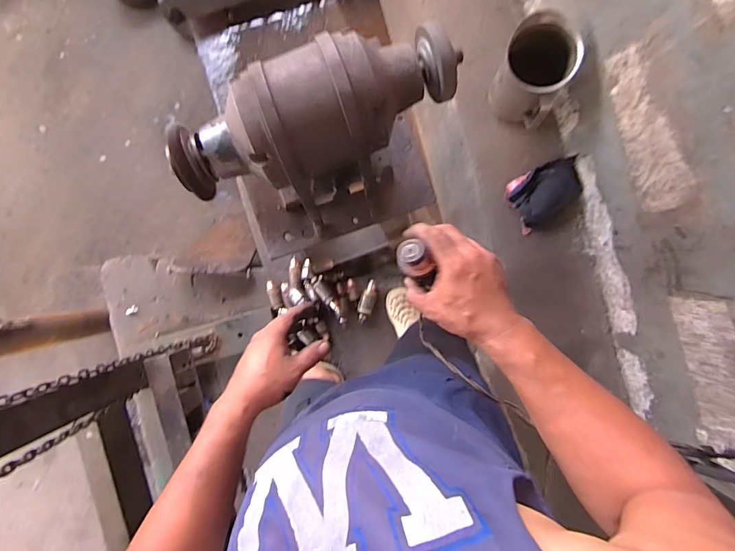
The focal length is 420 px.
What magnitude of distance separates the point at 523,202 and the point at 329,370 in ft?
2.664

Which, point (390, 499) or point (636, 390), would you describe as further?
point (636, 390)

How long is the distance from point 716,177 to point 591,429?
0.425 metres

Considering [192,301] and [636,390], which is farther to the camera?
[192,301]

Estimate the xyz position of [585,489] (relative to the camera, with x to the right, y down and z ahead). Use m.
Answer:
(0.206, 0.206, 0.418)

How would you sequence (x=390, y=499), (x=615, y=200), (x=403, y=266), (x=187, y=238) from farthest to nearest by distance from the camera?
(x=187, y=238), (x=615, y=200), (x=403, y=266), (x=390, y=499)

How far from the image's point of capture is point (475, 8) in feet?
3.212

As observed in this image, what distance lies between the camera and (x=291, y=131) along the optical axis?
0.505 meters

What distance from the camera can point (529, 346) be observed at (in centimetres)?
45.5

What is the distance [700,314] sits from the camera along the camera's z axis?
0.705m

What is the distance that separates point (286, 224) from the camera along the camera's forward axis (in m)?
0.727

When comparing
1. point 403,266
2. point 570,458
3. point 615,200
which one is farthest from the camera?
point 615,200

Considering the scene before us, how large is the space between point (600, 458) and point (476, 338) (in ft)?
0.505

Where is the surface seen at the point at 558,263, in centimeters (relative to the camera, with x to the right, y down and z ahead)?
(43.0, -2.7, 98.8)

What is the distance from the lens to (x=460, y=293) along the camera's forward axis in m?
0.466

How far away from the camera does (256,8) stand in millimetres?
1496

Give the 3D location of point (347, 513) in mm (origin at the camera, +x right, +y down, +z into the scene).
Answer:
(-16, 181, 315)

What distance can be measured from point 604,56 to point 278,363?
0.749 meters

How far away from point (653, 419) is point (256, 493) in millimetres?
854

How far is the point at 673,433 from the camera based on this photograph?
845 mm

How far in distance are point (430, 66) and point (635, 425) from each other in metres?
0.472

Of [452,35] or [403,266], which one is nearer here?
[403,266]

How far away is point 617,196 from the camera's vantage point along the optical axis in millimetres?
825
